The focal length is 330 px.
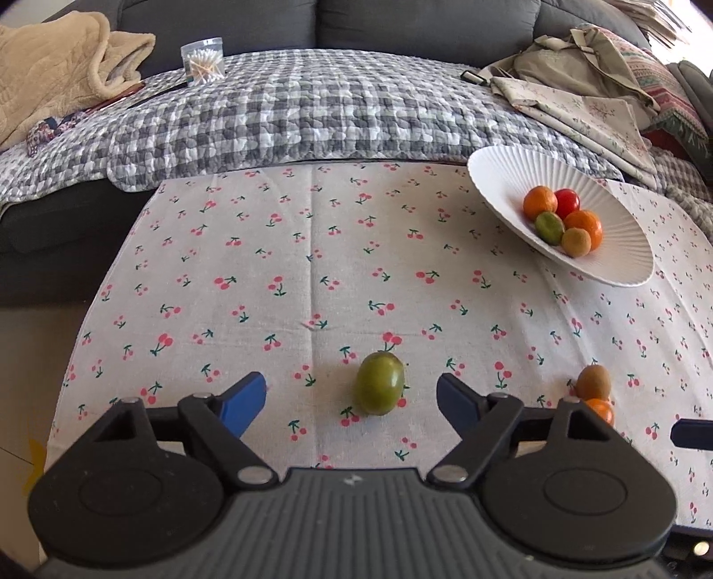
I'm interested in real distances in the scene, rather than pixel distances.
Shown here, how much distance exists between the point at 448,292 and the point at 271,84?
349 millimetres

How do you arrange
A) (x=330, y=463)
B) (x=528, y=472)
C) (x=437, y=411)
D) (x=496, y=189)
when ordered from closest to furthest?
1. (x=528, y=472)
2. (x=330, y=463)
3. (x=437, y=411)
4. (x=496, y=189)

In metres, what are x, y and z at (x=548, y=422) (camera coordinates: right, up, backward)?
(0.055, -0.035, -0.077)

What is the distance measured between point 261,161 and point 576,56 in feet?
2.538

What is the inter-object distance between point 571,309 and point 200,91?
51.9 centimetres

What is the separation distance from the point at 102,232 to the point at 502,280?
0.513m

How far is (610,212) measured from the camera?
28.4cm

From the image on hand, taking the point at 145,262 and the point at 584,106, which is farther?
the point at 584,106

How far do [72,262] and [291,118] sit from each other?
45.3 cm

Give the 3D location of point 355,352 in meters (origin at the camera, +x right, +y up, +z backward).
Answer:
(0.002, -0.033, -0.207)

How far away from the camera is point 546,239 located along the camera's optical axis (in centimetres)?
26.2

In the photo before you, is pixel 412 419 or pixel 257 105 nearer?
pixel 412 419

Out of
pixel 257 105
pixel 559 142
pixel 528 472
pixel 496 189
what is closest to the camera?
pixel 528 472

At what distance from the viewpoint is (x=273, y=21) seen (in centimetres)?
58.7

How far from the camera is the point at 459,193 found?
1.044 ft

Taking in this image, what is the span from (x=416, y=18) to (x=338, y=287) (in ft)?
2.531

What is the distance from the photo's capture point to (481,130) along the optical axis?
14.08 inches

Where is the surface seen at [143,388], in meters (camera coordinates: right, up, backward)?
(-0.135, -0.058, -0.179)

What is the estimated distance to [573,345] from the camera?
0.209 metres

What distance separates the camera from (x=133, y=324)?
20.9 cm

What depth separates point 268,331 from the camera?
0.213 meters

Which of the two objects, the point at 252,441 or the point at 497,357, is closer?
the point at 252,441

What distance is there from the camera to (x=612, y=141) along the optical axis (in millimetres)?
361
